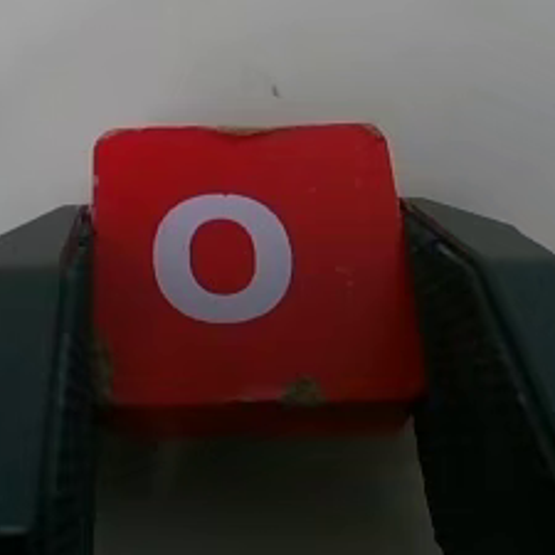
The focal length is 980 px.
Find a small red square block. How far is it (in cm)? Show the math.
Location: (252, 307)
Edge pixels: (252, 131), (259, 430)
Apparent span = √((259 − 252)² + (430 − 131)²) = 299 px
Real span ≈ 2.8 cm
Depth = focal length × real span / apparent span = 980 × 2.8 / 299 = 9.2 cm
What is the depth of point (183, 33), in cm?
12.0
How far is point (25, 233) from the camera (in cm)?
8.7
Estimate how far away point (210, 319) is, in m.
0.086
